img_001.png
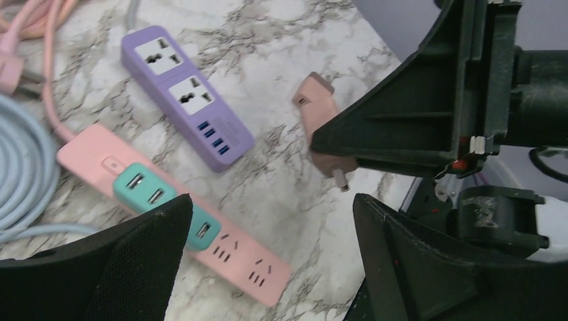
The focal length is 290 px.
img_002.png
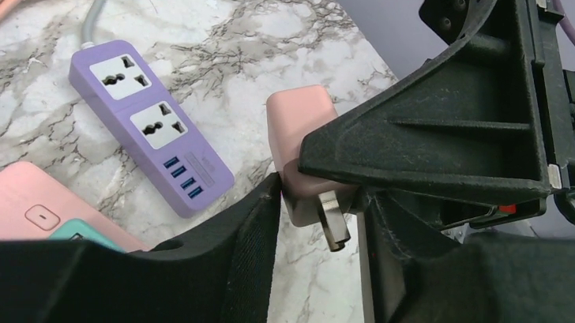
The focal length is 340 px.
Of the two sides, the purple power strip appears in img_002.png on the left.
